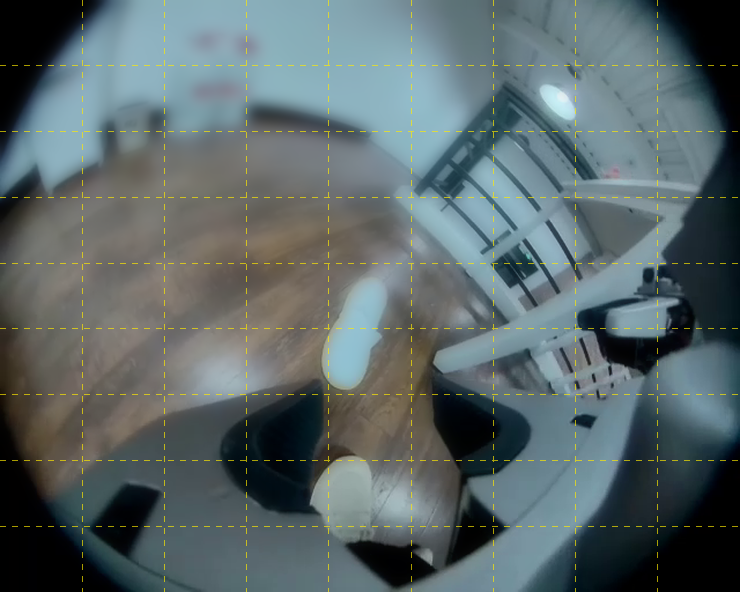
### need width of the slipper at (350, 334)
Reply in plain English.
The slipper at (350, 334): about 0.120 m.

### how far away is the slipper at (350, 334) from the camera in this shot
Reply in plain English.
About 0.419 m from the camera.

